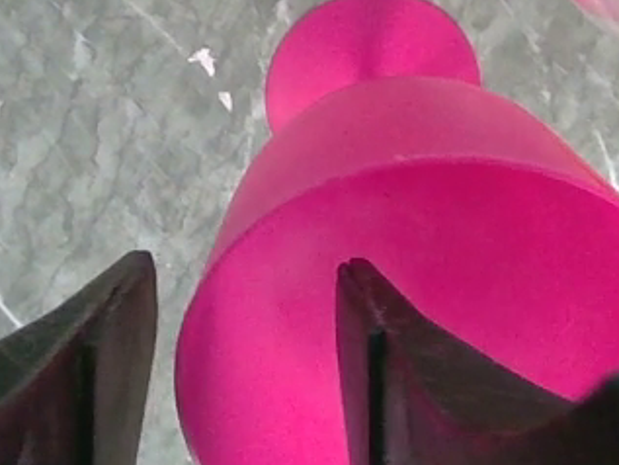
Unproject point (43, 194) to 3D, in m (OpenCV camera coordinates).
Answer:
(-0.101, -0.014, 0.287)

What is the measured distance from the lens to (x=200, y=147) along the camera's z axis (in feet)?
0.908

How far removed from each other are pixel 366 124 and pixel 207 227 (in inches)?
6.96

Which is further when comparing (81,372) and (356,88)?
(356,88)

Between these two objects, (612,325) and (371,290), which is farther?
(612,325)

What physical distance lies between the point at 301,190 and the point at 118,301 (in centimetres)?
3.3

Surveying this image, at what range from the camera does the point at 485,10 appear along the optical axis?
253mm

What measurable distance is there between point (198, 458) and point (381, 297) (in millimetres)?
39

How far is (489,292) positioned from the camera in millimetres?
182

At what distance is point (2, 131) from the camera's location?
0.276 m

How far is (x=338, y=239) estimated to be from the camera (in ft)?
0.629

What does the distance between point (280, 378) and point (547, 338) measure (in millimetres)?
57

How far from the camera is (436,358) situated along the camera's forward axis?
3.74 inches

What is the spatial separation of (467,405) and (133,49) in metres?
0.213

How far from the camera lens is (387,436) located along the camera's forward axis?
0.092 m

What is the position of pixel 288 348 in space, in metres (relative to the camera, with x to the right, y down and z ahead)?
(-0.005, 0.025, 0.169)

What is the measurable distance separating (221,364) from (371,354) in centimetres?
4.5

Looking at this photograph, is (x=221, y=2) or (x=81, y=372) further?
(x=221, y=2)

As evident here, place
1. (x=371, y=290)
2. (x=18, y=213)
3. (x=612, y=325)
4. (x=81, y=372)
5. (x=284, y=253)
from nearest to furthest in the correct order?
1. (x=81, y=372)
2. (x=371, y=290)
3. (x=612, y=325)
4. (x=284, y=253)
5. (x=18, y=213)

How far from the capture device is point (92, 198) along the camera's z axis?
0.287 m

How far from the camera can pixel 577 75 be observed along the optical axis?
0.263m

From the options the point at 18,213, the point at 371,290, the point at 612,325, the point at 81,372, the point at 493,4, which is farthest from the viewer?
the point at 18,213

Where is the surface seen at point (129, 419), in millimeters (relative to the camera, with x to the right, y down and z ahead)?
(-25, 26, 109)
